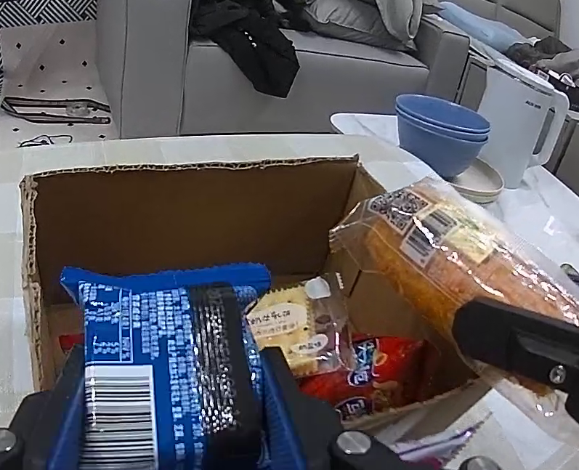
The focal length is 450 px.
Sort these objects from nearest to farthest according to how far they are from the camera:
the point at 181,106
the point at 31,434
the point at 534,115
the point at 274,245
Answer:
the point at 31,434
the point at 274,245
the point at 534,115
the point at 181,106

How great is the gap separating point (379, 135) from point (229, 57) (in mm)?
686

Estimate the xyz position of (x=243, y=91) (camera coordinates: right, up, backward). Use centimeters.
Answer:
(-14.7, 51.0, -152.3)

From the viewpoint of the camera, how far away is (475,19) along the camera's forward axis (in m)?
2.655

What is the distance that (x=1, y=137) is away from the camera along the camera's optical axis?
1.385m

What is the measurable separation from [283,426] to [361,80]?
1902 millimetres

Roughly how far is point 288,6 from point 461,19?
53.77 inches

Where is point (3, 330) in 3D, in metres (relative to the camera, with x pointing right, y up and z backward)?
(-0.212, -0.074, -0.280)

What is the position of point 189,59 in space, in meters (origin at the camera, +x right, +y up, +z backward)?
(-0.303, 0.577, -1.352)

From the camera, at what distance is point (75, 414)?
0.081 metres

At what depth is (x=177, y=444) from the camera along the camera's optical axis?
9.1 centimetres

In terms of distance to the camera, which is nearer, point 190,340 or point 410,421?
point 190,340

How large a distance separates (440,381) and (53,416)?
9.03 inches

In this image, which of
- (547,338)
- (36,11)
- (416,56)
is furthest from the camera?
(416,56)

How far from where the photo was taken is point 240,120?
62.65 inches

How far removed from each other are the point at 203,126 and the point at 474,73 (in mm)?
1627

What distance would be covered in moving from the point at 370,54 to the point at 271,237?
5.941 feet

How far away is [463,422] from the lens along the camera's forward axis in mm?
297

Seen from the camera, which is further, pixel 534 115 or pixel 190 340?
pixel 534 115

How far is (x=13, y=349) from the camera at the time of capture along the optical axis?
0.886ft

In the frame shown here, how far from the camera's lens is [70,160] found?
1.564 ft

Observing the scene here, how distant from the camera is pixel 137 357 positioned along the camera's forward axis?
0.104 metres

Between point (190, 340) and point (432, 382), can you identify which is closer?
point (190, 340)
